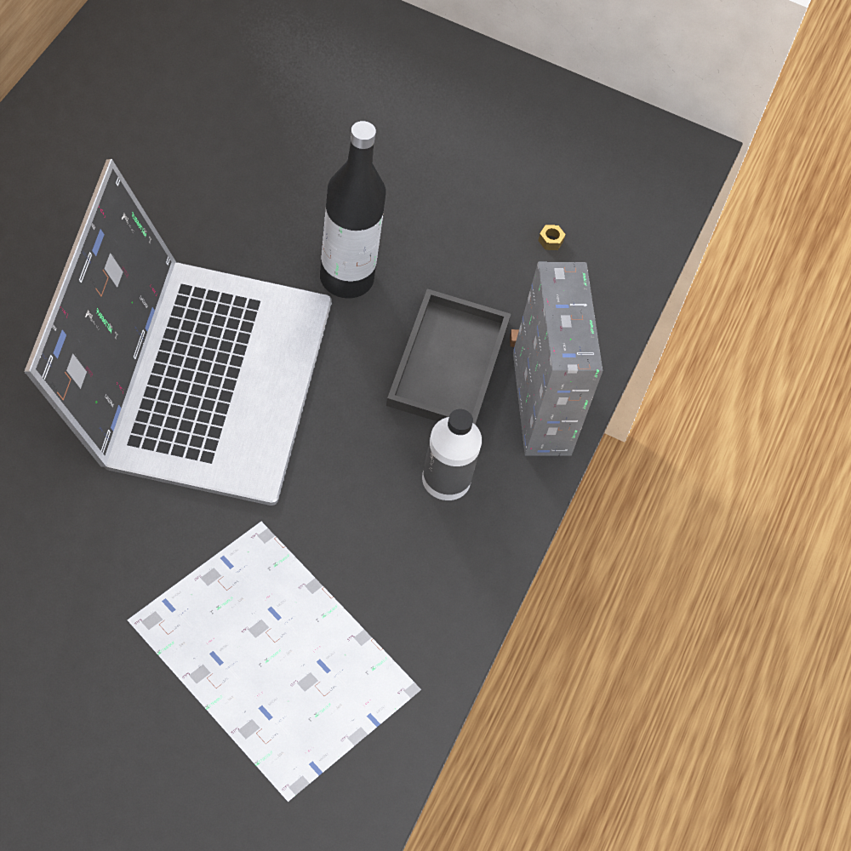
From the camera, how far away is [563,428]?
2.067 meters

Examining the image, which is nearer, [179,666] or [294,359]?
[179,666]

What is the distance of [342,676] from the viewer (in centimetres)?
193.2

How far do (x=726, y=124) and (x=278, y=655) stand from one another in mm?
1092

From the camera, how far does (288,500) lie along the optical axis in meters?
2.048

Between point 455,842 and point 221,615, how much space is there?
0.973 meters

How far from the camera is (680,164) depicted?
2.418m

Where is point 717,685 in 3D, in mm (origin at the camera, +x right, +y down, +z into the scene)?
(536, 477, 2953)

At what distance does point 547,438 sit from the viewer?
208.6 centimetres

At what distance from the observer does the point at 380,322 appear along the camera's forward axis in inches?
86.90

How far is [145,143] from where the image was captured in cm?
232.7

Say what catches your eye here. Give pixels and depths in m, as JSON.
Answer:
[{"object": "laptop", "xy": [174, 357], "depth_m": 2.126}, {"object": "bottle", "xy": [353, 219], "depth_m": 2.077}]

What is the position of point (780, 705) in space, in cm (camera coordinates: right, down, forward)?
(65.0, 51.3, 294.6)

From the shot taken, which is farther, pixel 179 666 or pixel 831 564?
pixel 831 564

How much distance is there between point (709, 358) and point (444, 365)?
128.8 cm

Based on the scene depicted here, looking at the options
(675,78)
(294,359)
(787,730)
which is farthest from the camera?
(787,730)

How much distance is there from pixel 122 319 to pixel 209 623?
41.6 cm

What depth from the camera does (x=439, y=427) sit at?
78.48 inches
